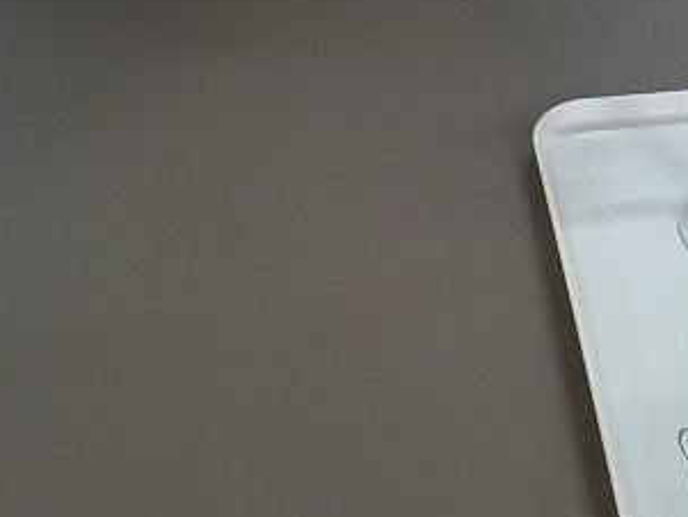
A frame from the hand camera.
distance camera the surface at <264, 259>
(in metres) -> 0.561m
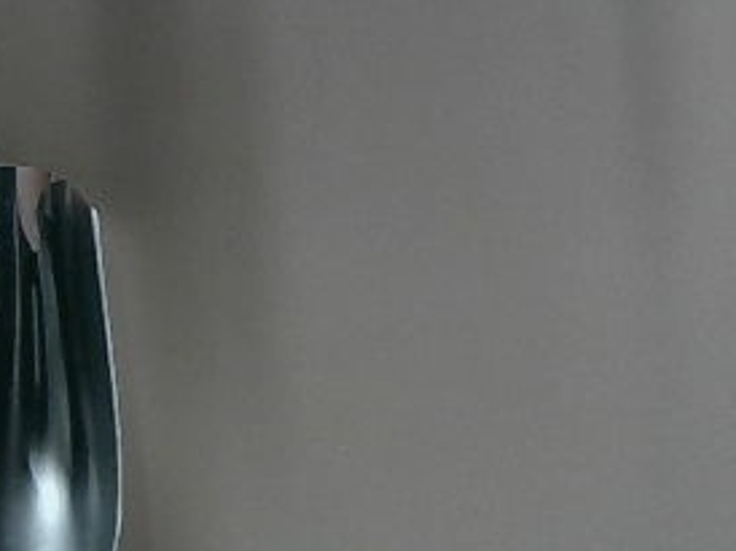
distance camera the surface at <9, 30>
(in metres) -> 0.353m
